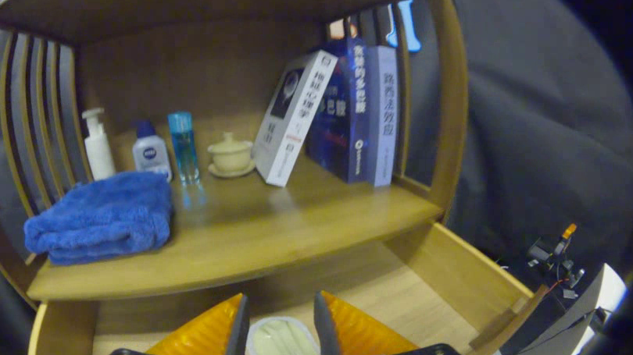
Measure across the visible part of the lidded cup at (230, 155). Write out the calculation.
Real span ≈ 7.3 cm
Opposite edges: (209, 155), (251, 155)
Apparent span = 251 - 209 = 42 px
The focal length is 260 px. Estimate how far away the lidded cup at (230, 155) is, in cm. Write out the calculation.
Depth = focal length × real span / apparent span = 260 × 7.3 / 42 = 45.2 cm
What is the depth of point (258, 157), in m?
0.460
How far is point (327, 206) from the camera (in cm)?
33.2
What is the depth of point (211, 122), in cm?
47.8
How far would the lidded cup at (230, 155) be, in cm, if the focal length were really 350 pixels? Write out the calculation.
Depth = focal length × real span / apparent span = 350 × 7.3 / 42 = 60.8 cm
